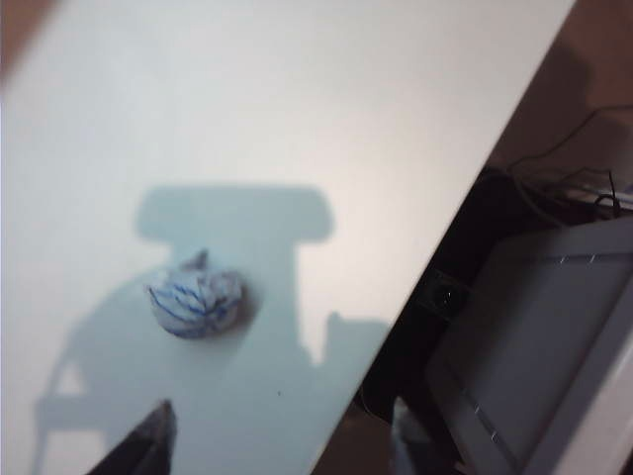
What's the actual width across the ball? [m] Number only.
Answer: 0.039
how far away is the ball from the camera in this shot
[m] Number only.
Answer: 0.186
